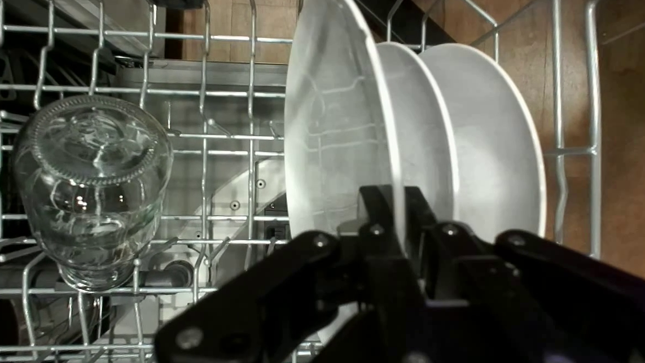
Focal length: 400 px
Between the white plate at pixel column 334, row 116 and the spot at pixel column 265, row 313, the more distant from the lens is the white plate at pixel column 334, row 116.
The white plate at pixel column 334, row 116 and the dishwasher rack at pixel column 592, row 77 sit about 144 mm from each other.
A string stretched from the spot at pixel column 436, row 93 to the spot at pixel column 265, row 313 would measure 139 mm.
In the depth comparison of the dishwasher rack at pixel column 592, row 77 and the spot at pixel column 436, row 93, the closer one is the spot at pixel column 436, row 93.
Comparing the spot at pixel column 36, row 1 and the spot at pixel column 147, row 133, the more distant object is the spot at pixel column 36, row 1.
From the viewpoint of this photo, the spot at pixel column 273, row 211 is 388 mm away.
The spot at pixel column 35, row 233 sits 235 mm from the camera.
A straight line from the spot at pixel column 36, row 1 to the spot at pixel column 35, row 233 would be 253 mm long.
